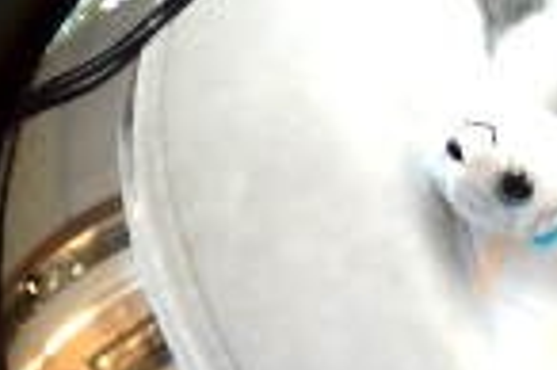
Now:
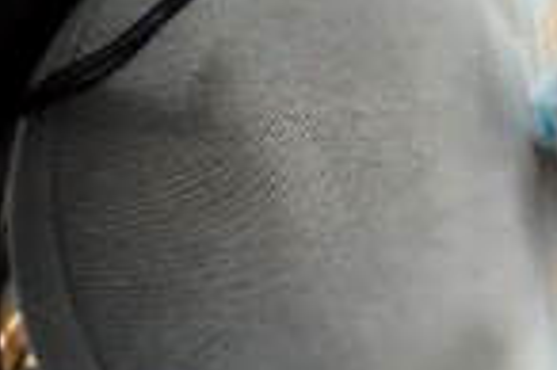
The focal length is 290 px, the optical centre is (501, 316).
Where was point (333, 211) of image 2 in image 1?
[311, 251]
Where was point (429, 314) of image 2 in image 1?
[368, 302]
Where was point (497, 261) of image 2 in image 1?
[415, 272]
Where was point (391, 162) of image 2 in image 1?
[336, 225]
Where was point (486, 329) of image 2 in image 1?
[413, 316]
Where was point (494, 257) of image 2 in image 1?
[411, 269]
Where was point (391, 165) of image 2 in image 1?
[336, 227]
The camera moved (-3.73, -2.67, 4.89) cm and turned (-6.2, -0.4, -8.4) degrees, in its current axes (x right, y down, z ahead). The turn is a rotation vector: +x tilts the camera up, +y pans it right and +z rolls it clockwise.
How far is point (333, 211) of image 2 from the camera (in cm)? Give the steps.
Same point in image 1: (311, 251)
Lens distortion: too large to triangulate
Depth by eye ≈ 4.2 cm
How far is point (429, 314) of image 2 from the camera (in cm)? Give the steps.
Same point in image 1: (368, 302)
Lens distortion: too large to triangulate
Depth by eye ≈ 6.9 cm
